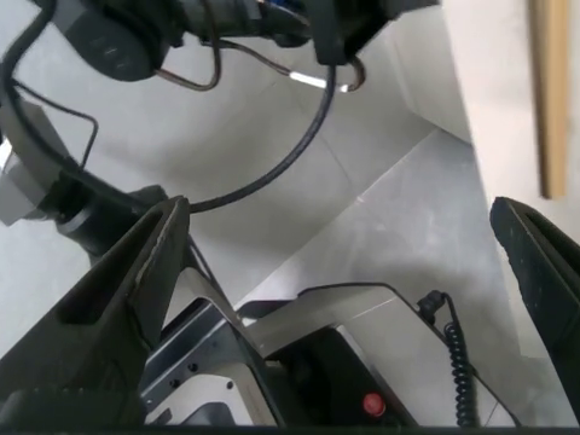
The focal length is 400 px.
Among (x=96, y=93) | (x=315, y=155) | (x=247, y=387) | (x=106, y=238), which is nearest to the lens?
(x=247, y=387)

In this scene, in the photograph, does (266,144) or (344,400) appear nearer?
(344,400)

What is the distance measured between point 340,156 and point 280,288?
357 millimetres

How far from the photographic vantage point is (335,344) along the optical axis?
0.57 meters

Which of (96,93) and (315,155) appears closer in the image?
(96,93)

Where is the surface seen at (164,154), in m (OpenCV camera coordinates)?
(-0.230, -0.118, 0.746)

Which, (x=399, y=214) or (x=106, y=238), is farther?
(x=399, y=214)

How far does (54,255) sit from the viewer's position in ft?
2.41

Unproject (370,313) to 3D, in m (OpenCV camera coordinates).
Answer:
(0.118, 0.141, 0.573)

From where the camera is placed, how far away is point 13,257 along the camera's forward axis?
2.324 ft

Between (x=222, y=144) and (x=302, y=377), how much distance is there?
1.479ft

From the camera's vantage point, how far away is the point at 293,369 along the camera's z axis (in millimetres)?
586

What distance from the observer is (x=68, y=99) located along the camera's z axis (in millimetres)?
644

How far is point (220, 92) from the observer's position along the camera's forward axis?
2.356 feet

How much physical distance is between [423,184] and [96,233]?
2.280 feet

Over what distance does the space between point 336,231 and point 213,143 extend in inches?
14.86

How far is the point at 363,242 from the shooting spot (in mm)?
919

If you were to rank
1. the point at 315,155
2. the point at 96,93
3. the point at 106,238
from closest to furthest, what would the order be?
the point at 106,238 → the point at 96,93 → the point at 315,155

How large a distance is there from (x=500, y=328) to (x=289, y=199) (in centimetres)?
50.1

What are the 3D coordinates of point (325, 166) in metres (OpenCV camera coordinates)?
(0.081, -0.116, 0.891)

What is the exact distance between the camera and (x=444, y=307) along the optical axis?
56.2 cm

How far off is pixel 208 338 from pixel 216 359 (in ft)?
0.07

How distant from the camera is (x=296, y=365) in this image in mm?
587
